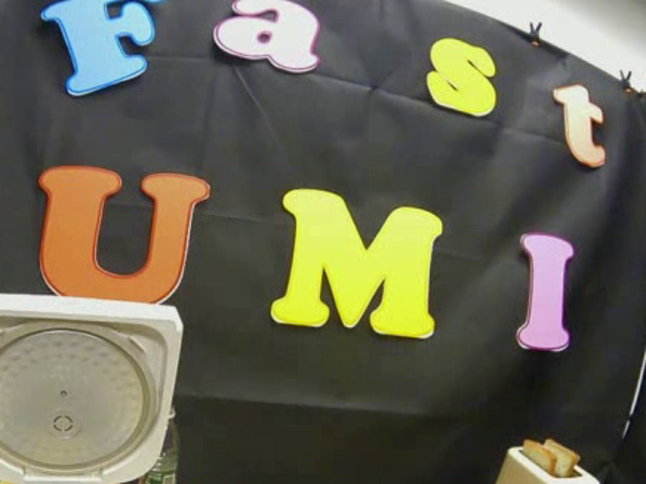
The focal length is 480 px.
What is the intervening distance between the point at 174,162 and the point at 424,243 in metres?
0.507

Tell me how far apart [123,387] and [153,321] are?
8.3 centimetres

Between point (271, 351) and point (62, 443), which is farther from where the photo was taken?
point (271, 351)

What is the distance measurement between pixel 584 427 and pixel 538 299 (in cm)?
36.8

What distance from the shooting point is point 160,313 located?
42.2 cm

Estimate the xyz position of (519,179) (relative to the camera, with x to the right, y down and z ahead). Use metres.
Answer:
(0.439, -0.177, 0.996)

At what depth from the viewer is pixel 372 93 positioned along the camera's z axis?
37.08 inches

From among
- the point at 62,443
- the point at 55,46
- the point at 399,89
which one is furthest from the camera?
the point at 399,89

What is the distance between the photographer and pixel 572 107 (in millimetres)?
1047

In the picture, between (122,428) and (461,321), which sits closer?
(122,428)

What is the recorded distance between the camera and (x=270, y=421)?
0.798m

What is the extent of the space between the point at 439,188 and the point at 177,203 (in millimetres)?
520

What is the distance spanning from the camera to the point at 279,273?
852 millimetres

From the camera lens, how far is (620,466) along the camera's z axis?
2.875 ft

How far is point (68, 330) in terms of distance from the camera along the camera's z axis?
1.216 ft

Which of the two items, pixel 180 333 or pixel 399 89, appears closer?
pixel 180 333

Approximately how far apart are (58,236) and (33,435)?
47.7 cm

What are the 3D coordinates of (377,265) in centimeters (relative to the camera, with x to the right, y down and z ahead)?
(10.4, 4.9, 90.8)

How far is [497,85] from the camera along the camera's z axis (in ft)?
3.371

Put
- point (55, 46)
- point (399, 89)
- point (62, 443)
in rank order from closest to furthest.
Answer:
point (62, 443) → point (55, 46) → point (399, 89)

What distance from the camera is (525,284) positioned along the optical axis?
96.4cm

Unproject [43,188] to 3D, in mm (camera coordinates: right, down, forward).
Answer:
(-484, -134, 742)

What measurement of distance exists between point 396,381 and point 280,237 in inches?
15.11
